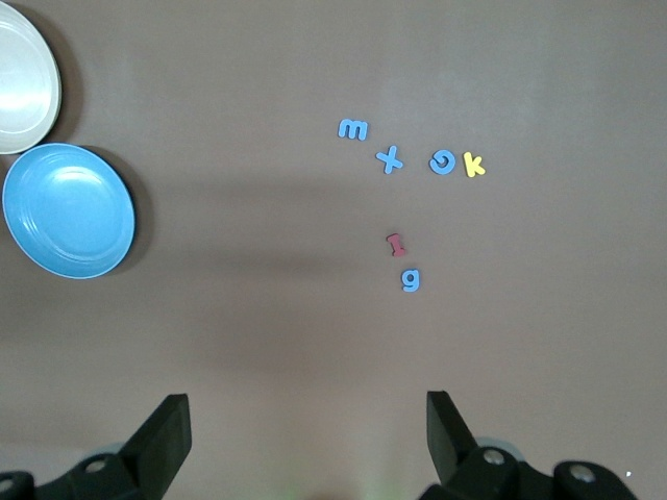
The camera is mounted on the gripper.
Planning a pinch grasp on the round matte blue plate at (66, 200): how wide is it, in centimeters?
The round matte blue plate at (66, 200): about 19.7 cm.

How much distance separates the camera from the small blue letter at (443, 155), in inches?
Maybe 21.1 in.

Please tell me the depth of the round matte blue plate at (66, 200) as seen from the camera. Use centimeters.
Maybe 59.5 cm.

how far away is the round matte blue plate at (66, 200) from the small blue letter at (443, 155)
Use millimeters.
approx 550 mm

